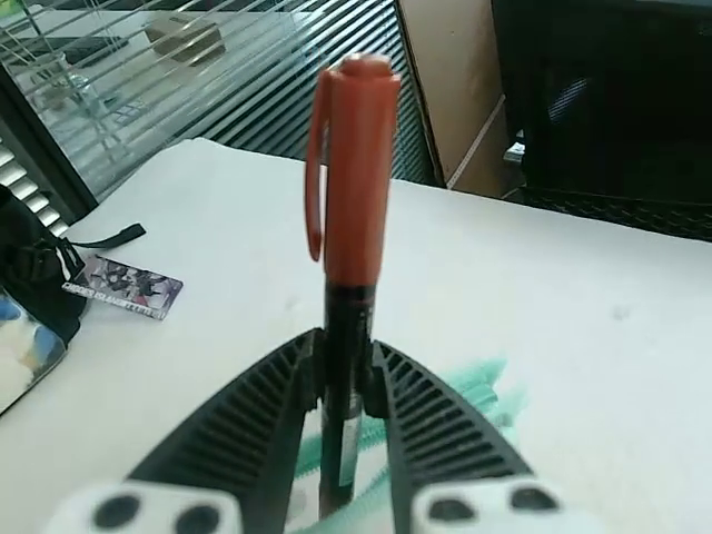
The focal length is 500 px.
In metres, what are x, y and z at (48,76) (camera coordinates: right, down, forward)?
(-0.394, -0.237, 0.621)

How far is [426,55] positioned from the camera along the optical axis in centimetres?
110.3

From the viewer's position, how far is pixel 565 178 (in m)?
0.656

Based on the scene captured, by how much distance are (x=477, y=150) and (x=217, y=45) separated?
785 millimetres

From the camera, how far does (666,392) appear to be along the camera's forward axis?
0.354 m

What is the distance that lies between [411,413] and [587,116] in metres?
0.557

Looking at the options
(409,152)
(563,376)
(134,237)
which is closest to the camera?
(563,376)

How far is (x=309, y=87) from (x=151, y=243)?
53.7cm

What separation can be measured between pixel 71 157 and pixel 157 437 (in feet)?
1.452

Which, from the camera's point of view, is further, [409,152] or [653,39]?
[409,152]

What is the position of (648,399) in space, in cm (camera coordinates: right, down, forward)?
(19.7, 9.3, 35.2)

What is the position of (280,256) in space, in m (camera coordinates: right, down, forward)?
(-0.092, -0.012, 0.539)

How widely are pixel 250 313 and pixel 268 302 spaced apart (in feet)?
0.066

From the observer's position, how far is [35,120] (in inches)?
23.34

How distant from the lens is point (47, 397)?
0.459m

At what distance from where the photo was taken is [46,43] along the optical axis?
60.9 centimetres

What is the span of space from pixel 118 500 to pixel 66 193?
0.684m

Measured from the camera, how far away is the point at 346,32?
104.6 cm

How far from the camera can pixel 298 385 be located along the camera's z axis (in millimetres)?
113

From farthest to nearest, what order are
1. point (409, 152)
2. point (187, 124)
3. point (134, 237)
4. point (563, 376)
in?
point (409, 152) → point (187, 124) → point (134, 237) → point (563, 376)

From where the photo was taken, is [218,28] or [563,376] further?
[218,28]

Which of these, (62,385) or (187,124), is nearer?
(62,385)

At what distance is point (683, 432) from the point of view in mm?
332
